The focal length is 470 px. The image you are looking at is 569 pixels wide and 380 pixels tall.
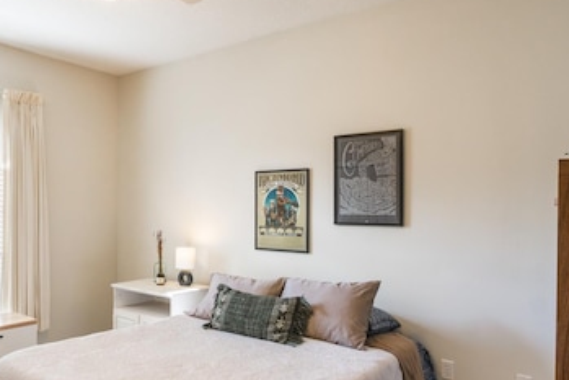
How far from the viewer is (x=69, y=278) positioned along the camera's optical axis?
4.34 metres

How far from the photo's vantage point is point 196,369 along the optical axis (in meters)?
2.24

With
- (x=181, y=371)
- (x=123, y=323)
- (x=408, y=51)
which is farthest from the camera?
(x=123, y=323)

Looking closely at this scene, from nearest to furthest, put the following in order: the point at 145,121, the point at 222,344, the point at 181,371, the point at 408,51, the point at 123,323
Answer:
the point at 181,371 < the point at 222,344 < the point at 408,51 < the point at 123,323 < the point at 145,121

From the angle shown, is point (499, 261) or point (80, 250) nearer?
point (499, 261)

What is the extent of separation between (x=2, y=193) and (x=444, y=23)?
3626mm

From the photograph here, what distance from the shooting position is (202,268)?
13.6 ft

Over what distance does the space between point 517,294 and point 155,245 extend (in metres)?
3.12

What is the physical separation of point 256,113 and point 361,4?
112 centimetres

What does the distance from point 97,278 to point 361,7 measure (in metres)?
3.45

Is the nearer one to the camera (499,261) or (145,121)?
(499,261)

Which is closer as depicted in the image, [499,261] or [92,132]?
[499,261]

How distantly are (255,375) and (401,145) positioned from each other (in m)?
1.77

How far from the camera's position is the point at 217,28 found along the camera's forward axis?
367 cm

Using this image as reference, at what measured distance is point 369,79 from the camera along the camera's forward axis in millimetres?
3346

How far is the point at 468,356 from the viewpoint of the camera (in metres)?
2.91

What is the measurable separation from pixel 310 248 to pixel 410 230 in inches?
29.6

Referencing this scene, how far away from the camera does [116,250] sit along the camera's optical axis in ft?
15.8

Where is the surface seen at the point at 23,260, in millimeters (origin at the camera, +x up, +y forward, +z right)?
(-606, 3859, -2247)

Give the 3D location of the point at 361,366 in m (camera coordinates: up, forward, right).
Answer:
(-0.89, 2.35, 0.38)

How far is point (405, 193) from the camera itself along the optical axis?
3163 millimetres

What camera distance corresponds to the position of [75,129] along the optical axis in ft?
14.7

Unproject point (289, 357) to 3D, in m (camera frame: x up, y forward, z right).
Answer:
(-0.90, 2.46, 0.02)
